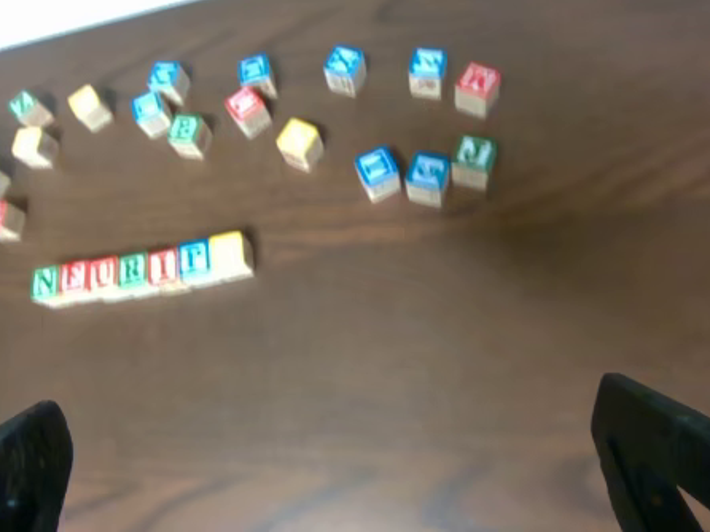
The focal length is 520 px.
The width across the blue-printed cube at (x=346, y=61) works out to 4.0 cm.
In reality, the yellow-faced cube at (x=300, y=144) is 4.2 cm wide.
Seen from the camera, the yellow-faced cube at (x=300, y=144) lies at a depth of 47.3 cm.
